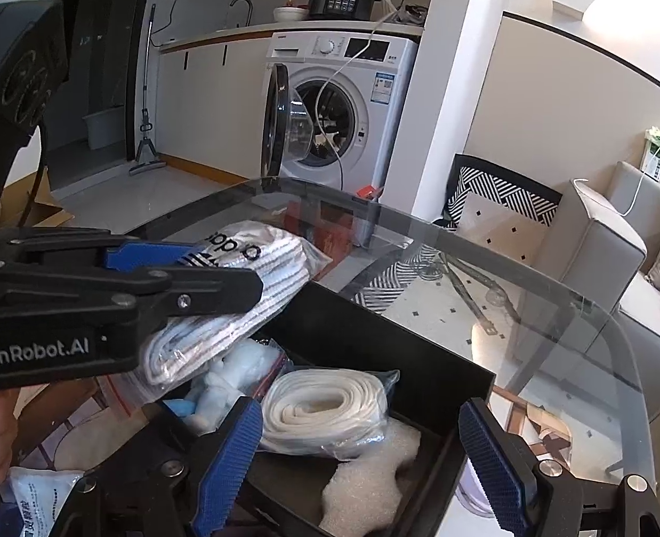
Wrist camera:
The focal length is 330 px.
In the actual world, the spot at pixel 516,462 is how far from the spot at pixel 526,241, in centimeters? approx. 162.1cm
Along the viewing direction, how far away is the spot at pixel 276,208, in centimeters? approx. 49.7cm
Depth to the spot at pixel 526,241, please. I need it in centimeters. approx. 139.1cm
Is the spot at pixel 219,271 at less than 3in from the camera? no
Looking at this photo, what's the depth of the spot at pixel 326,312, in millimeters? approx. 202mm
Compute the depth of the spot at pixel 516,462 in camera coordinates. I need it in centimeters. approx. 6.2cm
